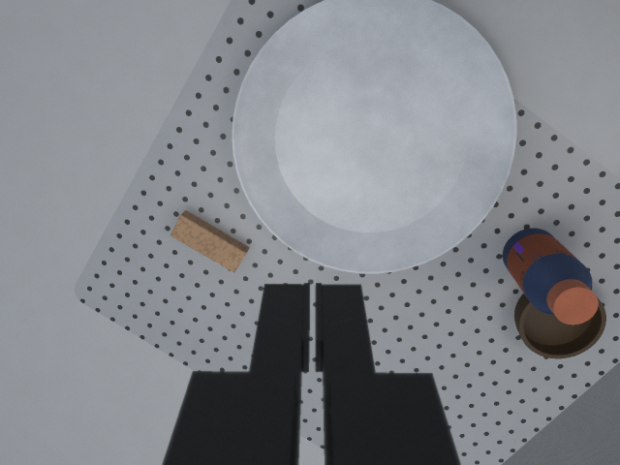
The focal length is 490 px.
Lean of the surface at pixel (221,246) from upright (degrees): 89
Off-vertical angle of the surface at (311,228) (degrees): 68
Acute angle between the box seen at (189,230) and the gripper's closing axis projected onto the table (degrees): 31
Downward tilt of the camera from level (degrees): 69
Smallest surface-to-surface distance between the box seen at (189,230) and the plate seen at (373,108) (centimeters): 3
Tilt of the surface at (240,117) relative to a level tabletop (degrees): 31
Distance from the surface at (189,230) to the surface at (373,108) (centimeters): 20
